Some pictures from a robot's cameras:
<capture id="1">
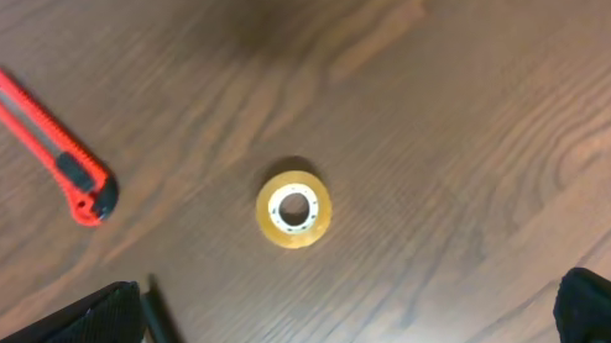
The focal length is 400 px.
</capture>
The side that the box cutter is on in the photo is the left.
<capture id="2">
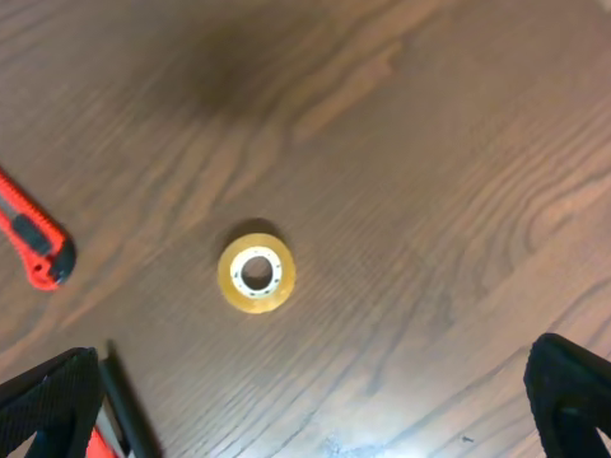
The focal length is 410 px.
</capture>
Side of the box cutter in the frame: left.
